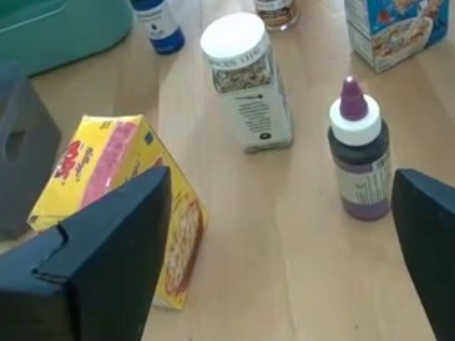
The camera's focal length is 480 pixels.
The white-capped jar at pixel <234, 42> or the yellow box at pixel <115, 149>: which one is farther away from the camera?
The white-capped jar is further.

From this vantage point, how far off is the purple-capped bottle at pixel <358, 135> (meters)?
0.263 meters or so.

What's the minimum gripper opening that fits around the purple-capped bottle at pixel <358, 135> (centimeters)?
That'd be about 3.2 centimeters.

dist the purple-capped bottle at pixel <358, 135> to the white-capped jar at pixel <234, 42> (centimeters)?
Roughly 10.6 centimeters.

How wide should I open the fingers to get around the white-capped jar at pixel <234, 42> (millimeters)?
Roughly 43 millimeters.

